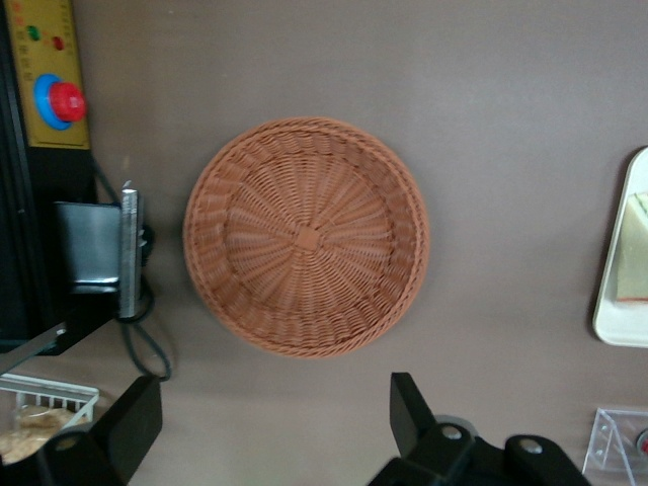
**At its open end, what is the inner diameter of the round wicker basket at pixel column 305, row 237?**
27.2cm.

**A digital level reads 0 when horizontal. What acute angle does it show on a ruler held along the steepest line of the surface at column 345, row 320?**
45°.

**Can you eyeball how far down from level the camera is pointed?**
78°.

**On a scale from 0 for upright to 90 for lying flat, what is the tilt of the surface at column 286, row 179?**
88°.

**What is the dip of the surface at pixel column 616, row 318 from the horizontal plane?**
2°.

